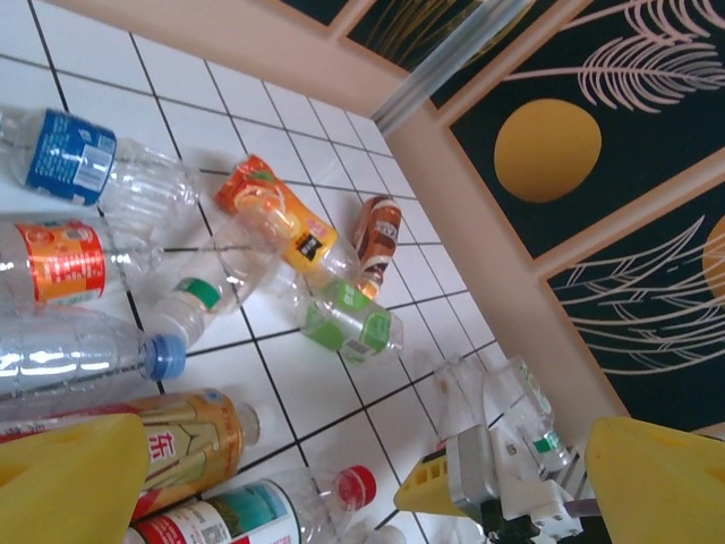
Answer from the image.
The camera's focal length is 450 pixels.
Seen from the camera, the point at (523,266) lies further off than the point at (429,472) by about 49.5 centimeters.
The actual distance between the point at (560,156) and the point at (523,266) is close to 19.9 centimeters.
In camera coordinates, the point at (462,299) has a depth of 77.2 centimeters.
